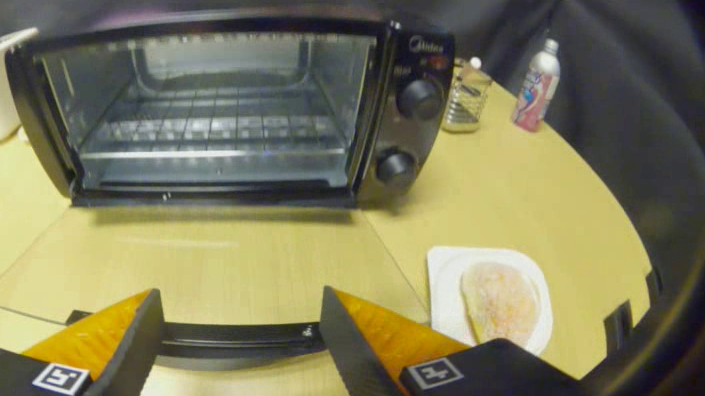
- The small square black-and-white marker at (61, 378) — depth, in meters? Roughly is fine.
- ~0.05 meters
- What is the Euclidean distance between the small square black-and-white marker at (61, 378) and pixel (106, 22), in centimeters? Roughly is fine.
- ~23 centimeters
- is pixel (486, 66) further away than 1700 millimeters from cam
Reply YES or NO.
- NO
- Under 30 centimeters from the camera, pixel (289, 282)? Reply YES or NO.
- YES
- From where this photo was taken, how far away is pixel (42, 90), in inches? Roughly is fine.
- ~6 inches
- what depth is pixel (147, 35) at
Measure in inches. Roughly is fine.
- ~6 inches
